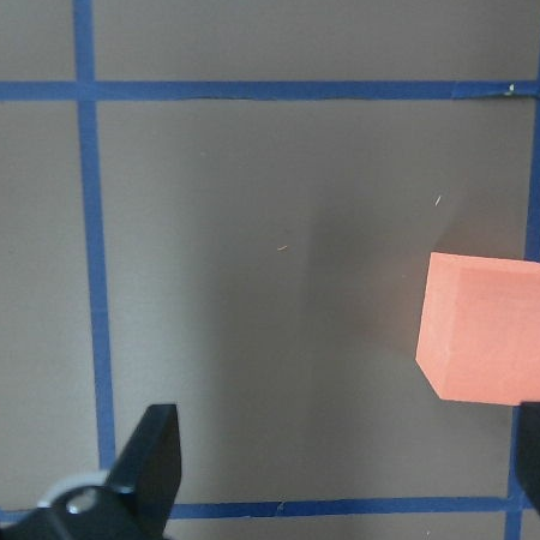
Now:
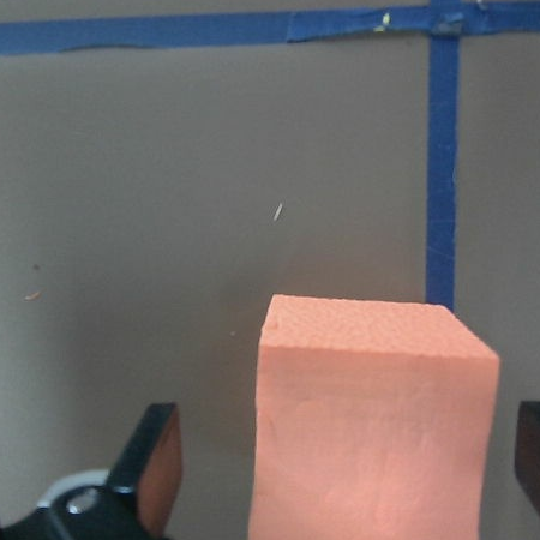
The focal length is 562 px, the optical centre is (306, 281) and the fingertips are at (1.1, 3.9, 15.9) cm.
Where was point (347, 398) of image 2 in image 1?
[503, 298]
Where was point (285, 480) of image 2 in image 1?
[467, 344]
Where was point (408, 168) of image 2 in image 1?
[518, 177]
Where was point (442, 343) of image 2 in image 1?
out of view
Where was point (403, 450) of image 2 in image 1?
[532, 328]
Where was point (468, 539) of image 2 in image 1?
out of view
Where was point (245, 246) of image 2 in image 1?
[416, 221]
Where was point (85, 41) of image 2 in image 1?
[332, 94]
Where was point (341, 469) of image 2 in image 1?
[498, 338]
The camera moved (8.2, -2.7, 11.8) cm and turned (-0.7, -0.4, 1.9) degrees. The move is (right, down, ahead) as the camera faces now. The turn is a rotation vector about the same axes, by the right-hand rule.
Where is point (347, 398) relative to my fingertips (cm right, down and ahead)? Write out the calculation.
Same point in image 1: (503, 298)
Lens distortion: small
With the camera's turn undone = (503, 298) rotated by (0.7, 0.4, -1.9) degrees = (508, 285)
Disparity in x = 508 - 347 = 161 px
Pixels from centre = 508 - 306 = 202 px
Depth = (focal length * move right - pixels from centre * move ahead) / disparity = (562 * 8.2 - 202 * 11.8) / 161 = (4608.4 - 2383.6) / 161 = 2224.8 / 161 = 13.8 cm
Right of the camera = (x - centre x) * depth / focal length = (347 - 306) * 13.8 / 562 = 1.0 cm
Down from the camera = (y - centre y) * depth / focal length = (398 - 281) * 13.8 / 562 = 2.9 cm
Offset = (right, down, depth) - fingertips = (1.0, 2.9, 13.8) - (1.1, 3.9, 15.9) = (-0.1, -1.0, -2.1) cm
Between the fingers? maybe
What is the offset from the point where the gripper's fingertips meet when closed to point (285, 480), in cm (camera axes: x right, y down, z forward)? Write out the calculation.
Same point in image 1: (467, 344)
Lens distortion: small
With the camera's turn undone = (467, 344) rotated by (0.7, 0.4, -1.9) degrees = (473, 332)
Disparity in x = 473 - 285 = 188 px
Pixels from centre = 473 - 306 = 167 px
Depth = (focal length * move right - pixels from centre * move ahead) / disparity = (562 * 8.2 - 167 * 11.8) / 188 = (4608.4 - 1970.6) / 188 = 2637.8 / 188 = 14.0 cm
Right of the camera = (x - centre x) * depth / focal length = (285 - 306) * 14.0 / 562 = -0.5 cm
Down from the camera = (y - centre y) * depth / focal length = (480 - 281) * 14.0 / 562 = 5.0 cm
Offset = (right, down, depth) - fingertips = (-0.5, 5.0, 14.0) - (1.1, 3.9, 15.9) = (-1.6, 1.1, -1.9) cm
Between the fingers? yes
